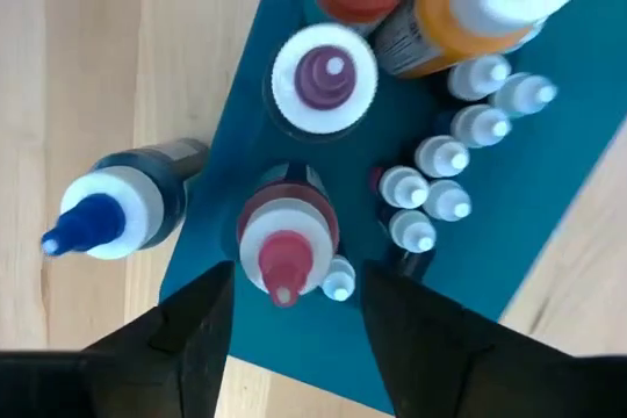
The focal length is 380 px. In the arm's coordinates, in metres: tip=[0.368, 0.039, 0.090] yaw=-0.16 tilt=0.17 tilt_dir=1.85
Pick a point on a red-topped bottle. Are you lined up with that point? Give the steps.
Red-topped bottle: at (287, 246)
Going straight down, the gripper lands at: (301, 278)
Offset right in the picture ≈ -0.004 m
Offset up in the picture ≈ 0.012 m
Picture right, in the arm's axes = (cos(yaw), sin(yaw)) = (cos(-0.16), sin(-0.16)) = (0.987, -0.159)
Picture up, in the arm's axes = (-sin(yaw), cos(yaw)) = (0.159, 0.987)
Move = offset right × picture right + offset up × picture up = -0.004 × (0.987, -0.159) + 0.012 × (0.159, 0.987) = (-0.002, 0.012) m
New position = tip + move = (0.368, 0.039) + (-0.002, 0.012) = (0.366, 0.051) m
Distance to move = √((-0.002)² + 0.012²) = 0.012 m
Lined up (within 0.02 m)? 0.012 < 0.02, so yes
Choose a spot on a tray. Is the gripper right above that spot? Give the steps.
Tray: at (548, 199)
Going straight down, the gripper lands at: (301, 278)
Offset right in the picture ≈ 0.104 m
Offset up in the picture ≈ 0.015 m
Picture right, in the arm's axes = (cos(yaw), sin(yaw)) = (cos(-0.16), sin(-0.16)) = (0.987, -0.159)
Picture up, in the arm's axes = (-sin(yaw), cos(yaw)) = (0.159, 0.987)
Move = offset right × picture right + offset up × picture up = 0.104 × (0.987, -0.159) + 0.015 × (0.159, 0.987) = (0.105, -0.002) m
New position = tip + move = (0.368, 0.039) + (0.105, -0.002) = (0.473, 0.037) m
Distance to move = √(0.105² + (-0.002)²) = 0.105 m
Lined up (within 0.02 m)? 0.105 ≥ 0.02, so no
